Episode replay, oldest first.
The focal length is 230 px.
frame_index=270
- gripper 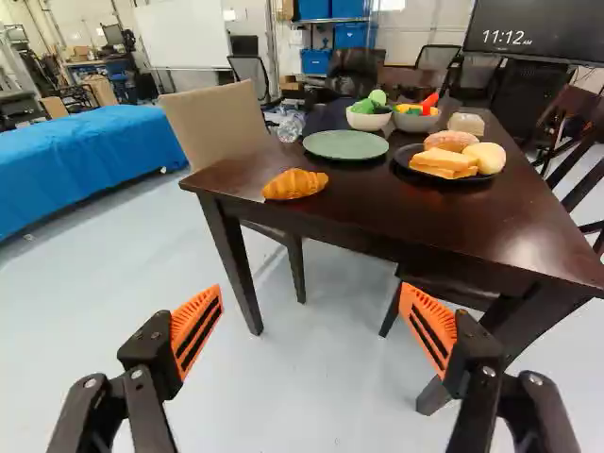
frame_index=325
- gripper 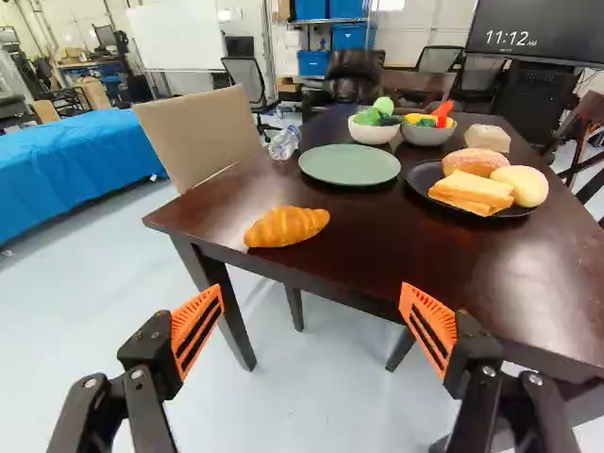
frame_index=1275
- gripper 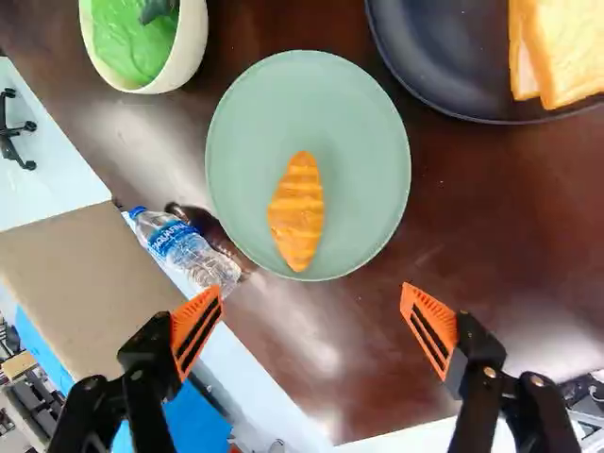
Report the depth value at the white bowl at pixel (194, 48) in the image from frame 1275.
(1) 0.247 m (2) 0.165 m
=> (1) 0.247 m
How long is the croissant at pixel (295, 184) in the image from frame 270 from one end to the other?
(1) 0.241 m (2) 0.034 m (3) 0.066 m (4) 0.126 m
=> (4) 0.126 m
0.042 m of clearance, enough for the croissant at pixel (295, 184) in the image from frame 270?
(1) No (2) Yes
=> (1) No
